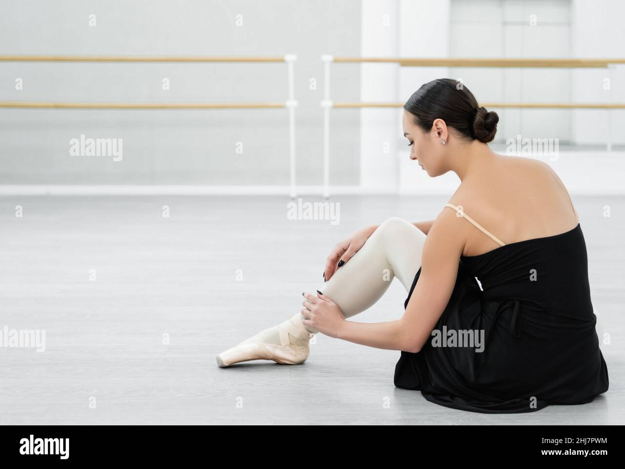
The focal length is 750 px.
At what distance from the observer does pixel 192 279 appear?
244 cm

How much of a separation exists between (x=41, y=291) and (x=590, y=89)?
3.89 m

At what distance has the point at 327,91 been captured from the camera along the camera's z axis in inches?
181

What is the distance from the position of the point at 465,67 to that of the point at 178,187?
207cm

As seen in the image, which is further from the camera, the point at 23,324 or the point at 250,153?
the point at 250,153

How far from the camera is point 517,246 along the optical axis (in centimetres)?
120

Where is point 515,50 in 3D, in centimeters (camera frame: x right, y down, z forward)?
(165, -150, 611)

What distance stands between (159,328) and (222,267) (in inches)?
29.9

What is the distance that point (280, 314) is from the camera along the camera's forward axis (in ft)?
6.57

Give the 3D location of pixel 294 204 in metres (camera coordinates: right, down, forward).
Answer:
(-0.11, -0.18, 4.51)

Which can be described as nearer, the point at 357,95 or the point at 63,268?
the point at 63,268

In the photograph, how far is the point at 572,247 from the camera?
1.22 metres

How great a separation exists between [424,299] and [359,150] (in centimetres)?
399

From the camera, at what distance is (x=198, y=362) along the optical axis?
1593 millimetres

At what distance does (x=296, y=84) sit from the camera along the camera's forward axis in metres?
5.08

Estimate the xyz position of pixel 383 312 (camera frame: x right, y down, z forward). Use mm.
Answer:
(195, 213, 2049)

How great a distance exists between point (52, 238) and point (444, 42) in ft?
11.2

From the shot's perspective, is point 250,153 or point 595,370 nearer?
point 595,370

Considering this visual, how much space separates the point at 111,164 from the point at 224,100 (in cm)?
88

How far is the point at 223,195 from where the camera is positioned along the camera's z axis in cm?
503

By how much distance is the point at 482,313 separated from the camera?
4.10ft
